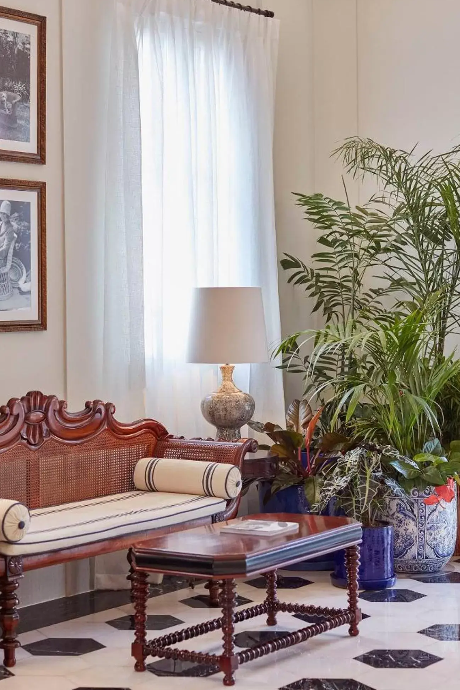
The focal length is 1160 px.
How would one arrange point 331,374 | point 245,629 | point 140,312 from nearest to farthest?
point 245,629
point 140,312
point 331,374

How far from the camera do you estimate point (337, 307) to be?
7515mm

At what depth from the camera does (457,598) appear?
5.66m

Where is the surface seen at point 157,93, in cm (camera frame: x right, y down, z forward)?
(-39, -137, 626)

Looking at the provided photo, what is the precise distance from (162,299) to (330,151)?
192 centimetres

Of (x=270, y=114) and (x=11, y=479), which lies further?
(x=270, y=114)

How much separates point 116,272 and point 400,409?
168cm

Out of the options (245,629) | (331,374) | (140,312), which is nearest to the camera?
(245,629)

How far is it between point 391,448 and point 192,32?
8.40 feet

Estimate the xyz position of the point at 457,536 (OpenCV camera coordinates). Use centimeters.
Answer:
(130, 110, 666)

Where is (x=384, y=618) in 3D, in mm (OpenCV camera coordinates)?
(700, 1243, 5307)

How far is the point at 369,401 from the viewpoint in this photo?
7217 mm

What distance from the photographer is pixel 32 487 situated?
5369 mm

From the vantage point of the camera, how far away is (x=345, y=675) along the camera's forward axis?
4.46m

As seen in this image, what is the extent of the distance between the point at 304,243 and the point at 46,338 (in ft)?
7.48

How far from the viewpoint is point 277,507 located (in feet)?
21.0

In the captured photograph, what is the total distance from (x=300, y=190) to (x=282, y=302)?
2.43 feet

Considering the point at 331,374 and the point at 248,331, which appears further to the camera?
the point at 331,374

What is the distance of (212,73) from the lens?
260 inches

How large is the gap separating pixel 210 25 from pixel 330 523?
3123 millimetres

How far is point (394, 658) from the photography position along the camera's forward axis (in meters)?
4.68

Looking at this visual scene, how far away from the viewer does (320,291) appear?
713 cm
